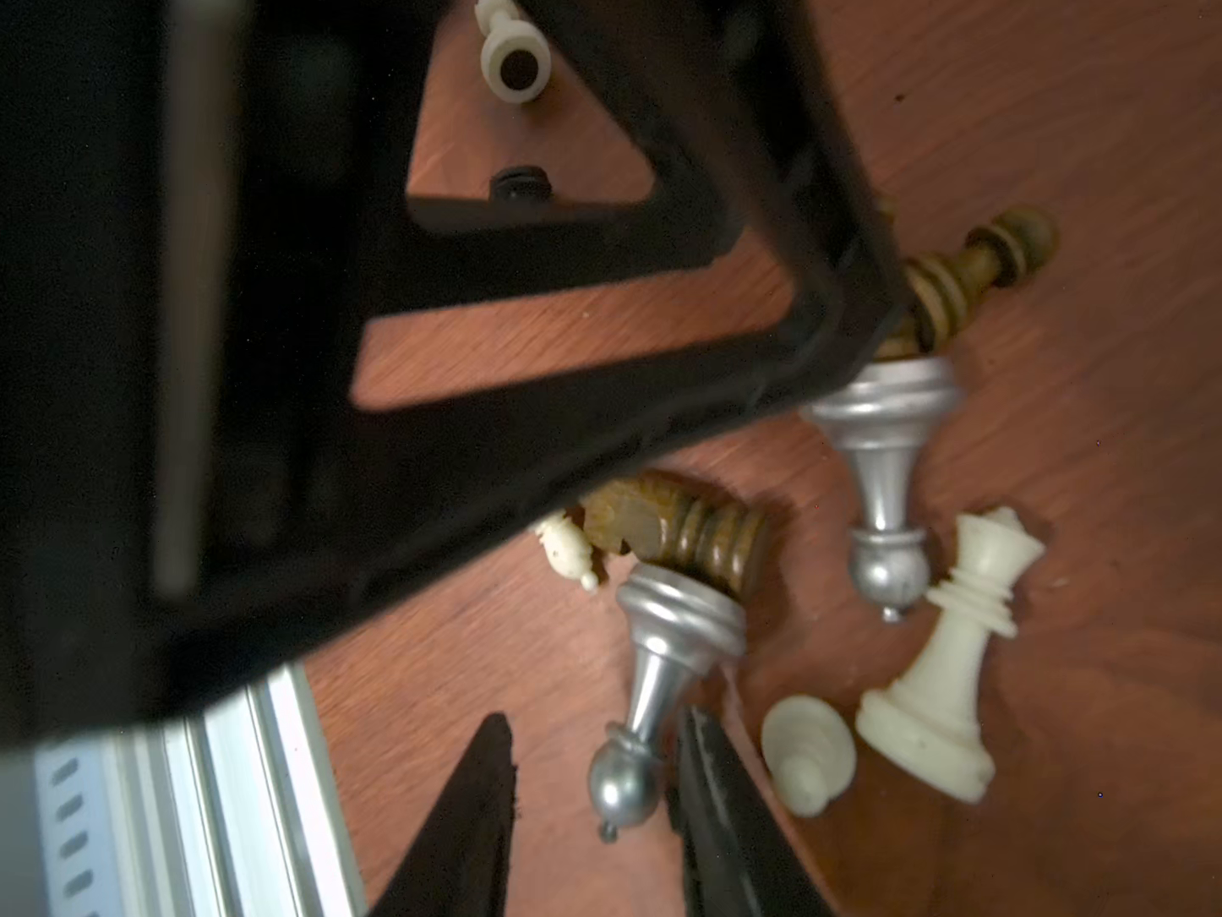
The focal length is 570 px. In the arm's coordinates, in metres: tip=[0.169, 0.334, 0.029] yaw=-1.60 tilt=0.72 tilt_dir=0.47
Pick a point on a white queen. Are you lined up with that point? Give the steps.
White queen: at (951, 673)
Spot straight below the gripper: (626, 737)
Gap right in the image ~ 0.053 m
Gap up in the image ~ 0.015 m
Image right, in the arm's axes = (cos(yaw), sin(yaw)) = (cos(-1.60), sin(-1.60)) = (-0.029, -1.000)
Image up, in the arm's axes = (-sin(yaw), cos(yaw)) = (1.000, -0.029)
Move = gap right * image right + gap up * image up = 0.053 * (-0.029, -1.000) + 0.015 * (1.000, -0.029) = (0.013, -0.053) m
Goal = tip + move = (0.169, 0.334) + (0.013, -0.053) = (0.182, 0.281) m
Length of the move = sqrt(0.013**2 + (-0.053)**2) = 0.055 m
Lined up (within 0.02 m)? 0.055 >= 0.02, so no
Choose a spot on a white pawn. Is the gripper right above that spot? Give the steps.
White pawn: at (811, 750)
Spot straight below the gripper: (626, 737)
Gap right in the image ~ 0.031 m
Gap up in the image ~ -0.002 m
Image right, in the arm's axes = (cos(yaw), sin(yaw)) = (cos(-1.60), sin(-1.60)) = (-0.029, -1.000)
Image up, in the arm's axes = (-sin(yaw), cos(yaw)) = (1.000, -0.029)
Move = gap right * image right + gap up * image up = 0.031 * (-0.029, -1.000) + (-0.002) * (1.000, -0.029) = (-0.003, -0.031) m
Goal = tip + move = (0.169, 0.334) + (-0.003, -0.031) = (0.166, 0.303) m
Length of the move = sqrt((-0.003)**2 + (-0.031)**2) = 0.031 m
Lined up (within 0.02 m)? 0.031 >= 0.02, so no
